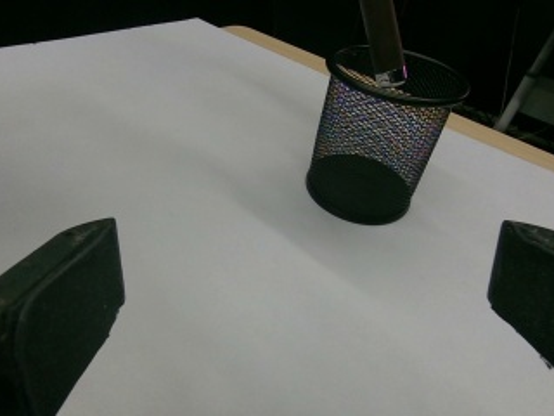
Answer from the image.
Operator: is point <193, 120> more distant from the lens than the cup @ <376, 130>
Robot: yes
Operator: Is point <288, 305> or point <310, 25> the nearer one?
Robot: point <288, 305>
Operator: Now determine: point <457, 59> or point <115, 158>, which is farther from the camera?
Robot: point <457, 59>
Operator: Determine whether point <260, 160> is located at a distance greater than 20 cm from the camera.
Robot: yes
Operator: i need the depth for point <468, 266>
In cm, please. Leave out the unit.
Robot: 25.5
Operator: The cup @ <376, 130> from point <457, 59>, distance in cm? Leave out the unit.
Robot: 177.9
